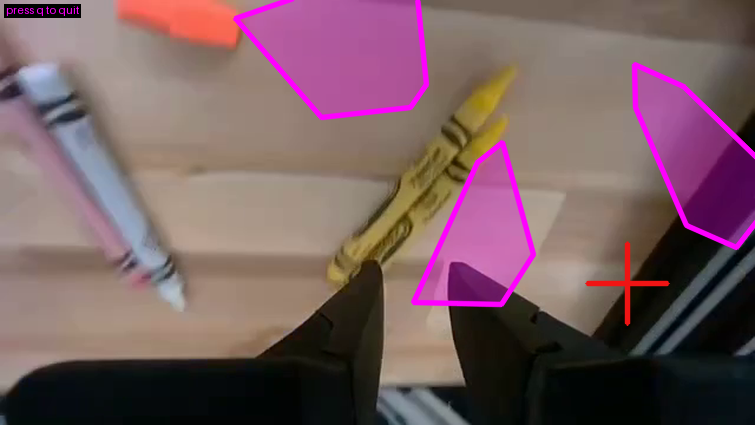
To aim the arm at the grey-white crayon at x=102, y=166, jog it 9.1 cm to the left and 3.0 cm up.
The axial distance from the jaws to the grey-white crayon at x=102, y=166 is 0.9 cm.
